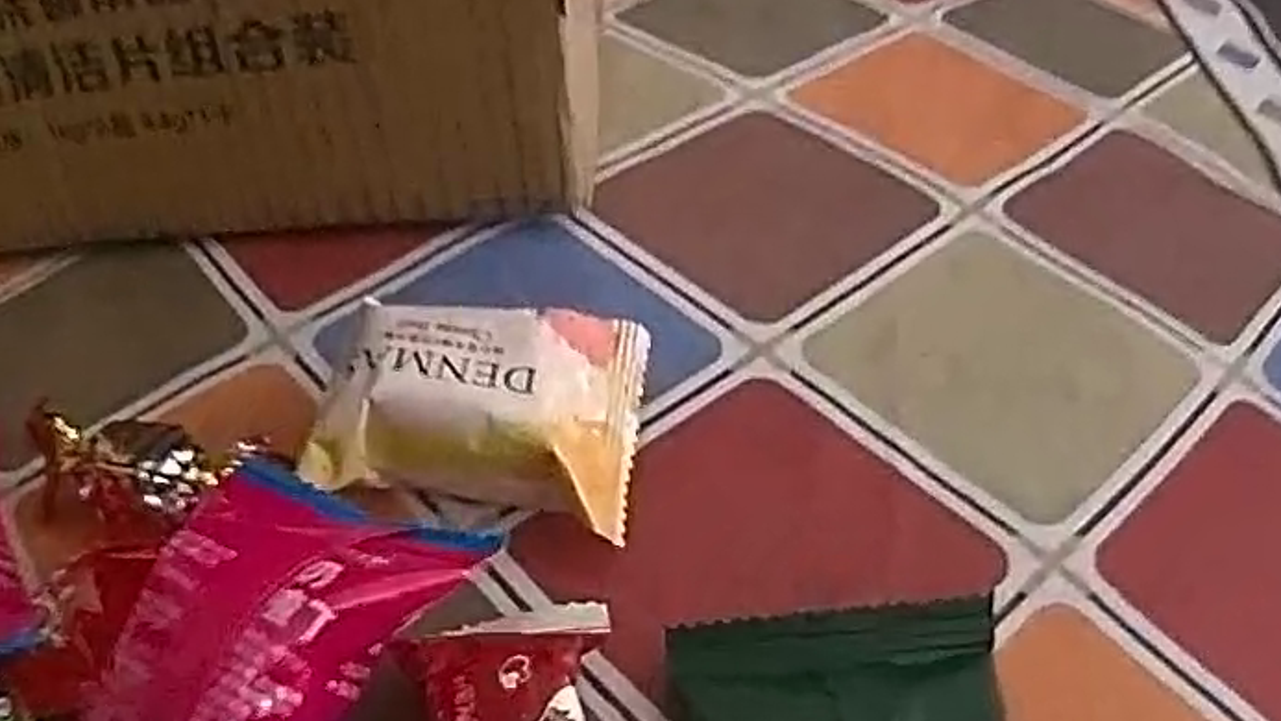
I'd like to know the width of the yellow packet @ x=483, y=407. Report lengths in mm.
35
